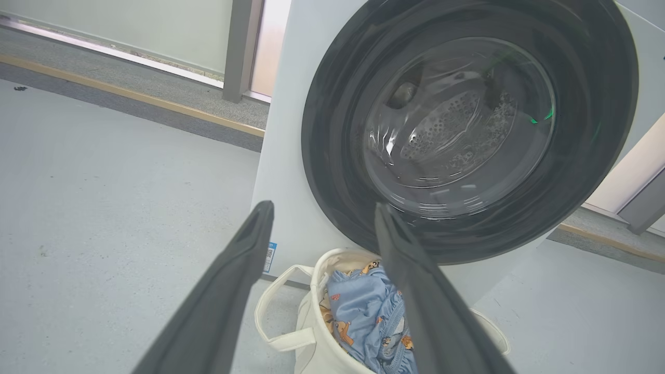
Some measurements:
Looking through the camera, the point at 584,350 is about 31.2 in away.
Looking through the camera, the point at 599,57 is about 12.7 in away.
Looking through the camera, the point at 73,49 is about 48.7 in away.
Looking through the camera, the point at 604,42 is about 12.2 in away.
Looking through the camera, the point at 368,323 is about 17.5 in away.
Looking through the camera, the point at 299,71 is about 15.7 in away.
